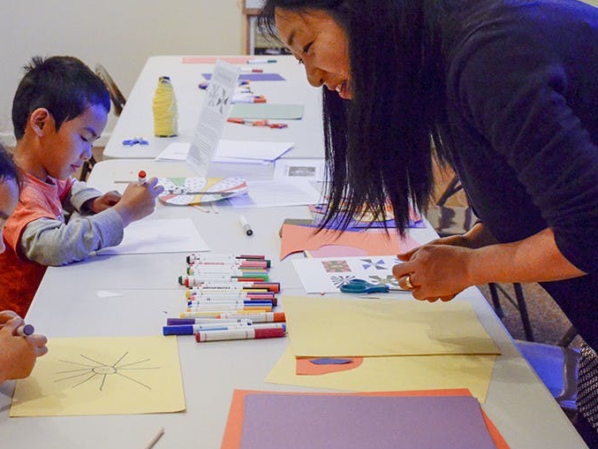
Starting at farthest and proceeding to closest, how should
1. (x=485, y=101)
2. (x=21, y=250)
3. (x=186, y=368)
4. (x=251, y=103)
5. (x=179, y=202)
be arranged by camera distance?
(x=251, y=103) → (x=179, y=202) → (x=21, y=250) → (x=186, y=368) → (x=485, y=101)

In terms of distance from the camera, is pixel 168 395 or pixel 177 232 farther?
pixel 177 232

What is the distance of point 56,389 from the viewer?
3.96 ft

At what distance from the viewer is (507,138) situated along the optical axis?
3.40ft

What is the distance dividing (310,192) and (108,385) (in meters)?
1.04

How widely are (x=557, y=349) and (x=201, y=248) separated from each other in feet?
2.85

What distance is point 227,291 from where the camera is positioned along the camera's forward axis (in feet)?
5.02

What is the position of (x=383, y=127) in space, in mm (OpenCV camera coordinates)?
(117, -133, 1226)

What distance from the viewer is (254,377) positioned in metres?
1.26

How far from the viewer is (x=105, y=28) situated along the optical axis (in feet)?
16.6

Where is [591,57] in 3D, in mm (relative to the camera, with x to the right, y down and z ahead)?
(349, -199, 1074)

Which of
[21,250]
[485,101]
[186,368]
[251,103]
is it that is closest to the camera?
[485,101]

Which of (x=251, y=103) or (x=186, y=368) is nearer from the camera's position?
(x=186, y=368)

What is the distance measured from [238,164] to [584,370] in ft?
4.06

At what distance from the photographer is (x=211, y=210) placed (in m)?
2.04

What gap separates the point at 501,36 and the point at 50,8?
14.4ft

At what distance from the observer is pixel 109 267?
1.69 metres

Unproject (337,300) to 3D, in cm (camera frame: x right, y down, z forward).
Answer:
(7, 13, 153)

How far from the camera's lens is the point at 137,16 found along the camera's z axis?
16.6 feet

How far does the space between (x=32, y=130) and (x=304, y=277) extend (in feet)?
2.33

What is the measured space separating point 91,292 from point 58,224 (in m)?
0.25

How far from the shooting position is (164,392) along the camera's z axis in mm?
1204

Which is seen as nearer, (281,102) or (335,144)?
(335,144)
